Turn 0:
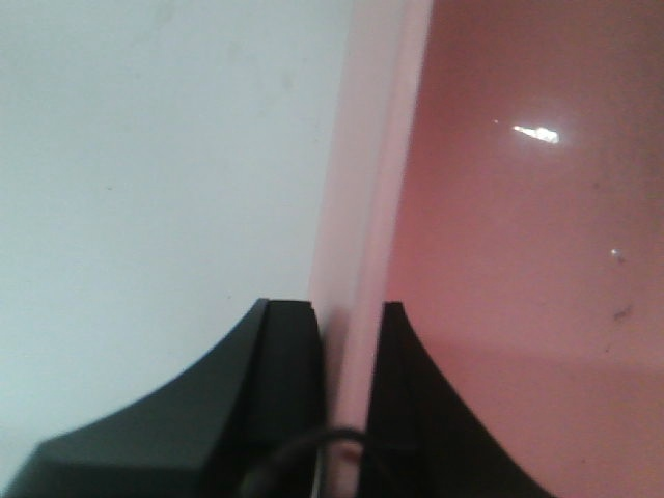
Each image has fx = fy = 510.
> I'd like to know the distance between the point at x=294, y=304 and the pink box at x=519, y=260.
approx. 11.6 centimeters
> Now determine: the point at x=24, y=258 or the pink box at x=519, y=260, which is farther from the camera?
the point at x=24, y=258
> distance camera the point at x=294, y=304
approx. 11.8 centimeters
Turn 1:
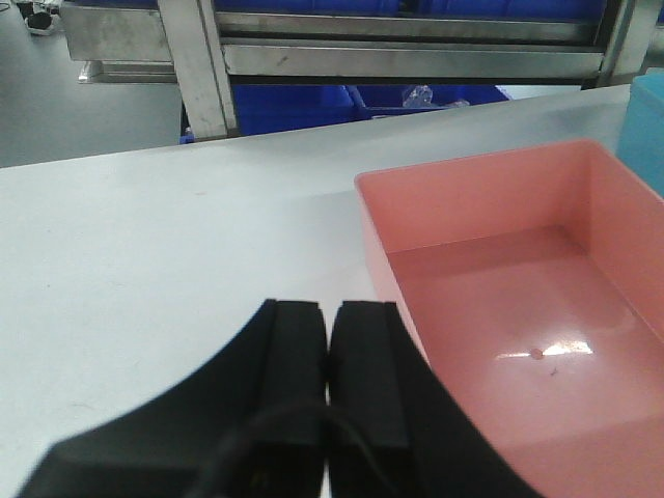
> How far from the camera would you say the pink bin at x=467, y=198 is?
approx. 47.0 centimeters
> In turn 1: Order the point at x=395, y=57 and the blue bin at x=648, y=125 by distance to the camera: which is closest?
the blue bin at x=648, y=125
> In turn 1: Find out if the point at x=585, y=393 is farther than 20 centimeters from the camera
yes
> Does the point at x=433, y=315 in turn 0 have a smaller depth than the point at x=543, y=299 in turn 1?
yes
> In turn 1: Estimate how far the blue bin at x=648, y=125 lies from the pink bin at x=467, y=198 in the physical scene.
approx. 25.4 centimeters
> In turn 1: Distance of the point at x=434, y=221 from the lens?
approx. 47.9 centimeters
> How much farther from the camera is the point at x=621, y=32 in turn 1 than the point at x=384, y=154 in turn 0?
54.0 centimeters
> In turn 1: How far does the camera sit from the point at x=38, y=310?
approx. 45.4 centimeters
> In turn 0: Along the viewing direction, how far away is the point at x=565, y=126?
approx. 19.5 centimeters
